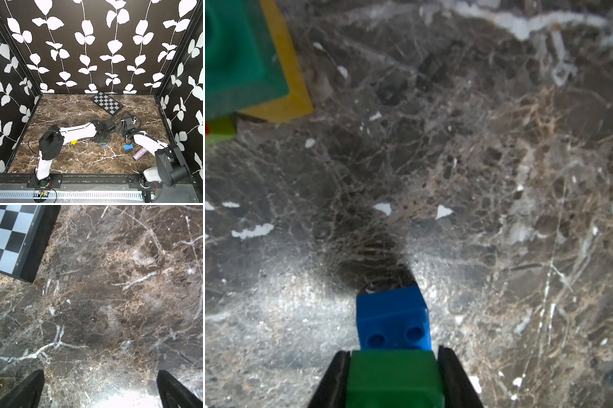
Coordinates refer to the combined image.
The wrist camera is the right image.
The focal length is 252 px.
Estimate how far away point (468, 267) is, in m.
0.128
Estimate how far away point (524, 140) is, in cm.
11.5
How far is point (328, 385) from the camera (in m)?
0.073
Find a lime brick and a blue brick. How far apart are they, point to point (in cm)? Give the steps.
Lime brick: at (221, 126), depth ≈ 9.1 cm
Blue brick: at (393, 319), depth ≈ 10.7 cm
Difference in the image plane ≈ 9.5 cm
Depth difference = 10.7 - 9.1 = 1.6 cm
Total distance = √(difference in the image plane² + depth difference²) = √(9.5² + 1.6²) = 9.6 cm
